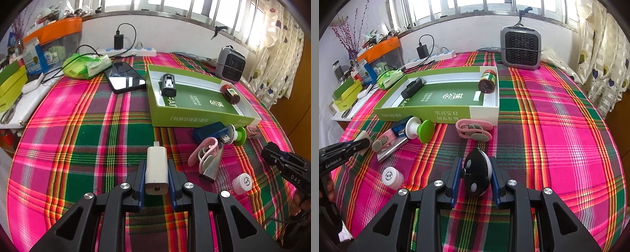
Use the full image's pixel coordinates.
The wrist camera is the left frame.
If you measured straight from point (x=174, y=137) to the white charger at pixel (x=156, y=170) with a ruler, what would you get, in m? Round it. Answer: Around 0.08 m, point to point.
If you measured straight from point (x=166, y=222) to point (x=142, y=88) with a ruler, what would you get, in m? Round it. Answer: Around 0.24 m, point to point.
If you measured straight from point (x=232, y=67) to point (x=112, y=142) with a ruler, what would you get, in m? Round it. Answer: Around 0.44 m, point to point.
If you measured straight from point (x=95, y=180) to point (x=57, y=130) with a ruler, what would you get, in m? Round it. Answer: Around 0.11 m, point to point.
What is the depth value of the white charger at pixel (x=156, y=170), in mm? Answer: The white charger at pixel (x=156, y=170) sits about 98 mm away.
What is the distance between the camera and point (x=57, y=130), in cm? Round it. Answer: The camera is 15 cm from point (x=57, y=130).
